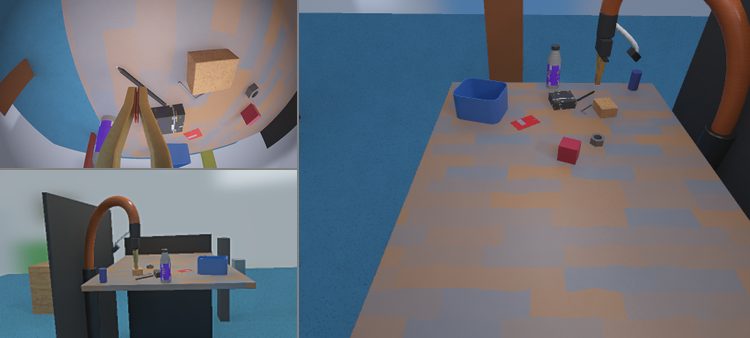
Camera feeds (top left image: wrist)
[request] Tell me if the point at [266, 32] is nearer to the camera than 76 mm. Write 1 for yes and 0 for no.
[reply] 0
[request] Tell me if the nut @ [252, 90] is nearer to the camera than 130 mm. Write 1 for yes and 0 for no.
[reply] 0
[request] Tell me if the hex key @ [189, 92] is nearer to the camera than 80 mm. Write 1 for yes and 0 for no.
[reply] 0
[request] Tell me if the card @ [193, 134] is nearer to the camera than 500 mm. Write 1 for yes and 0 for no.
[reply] 1
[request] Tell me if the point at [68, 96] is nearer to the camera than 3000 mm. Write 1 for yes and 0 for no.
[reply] 1
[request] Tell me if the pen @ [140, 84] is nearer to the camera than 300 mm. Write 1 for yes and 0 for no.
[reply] 1
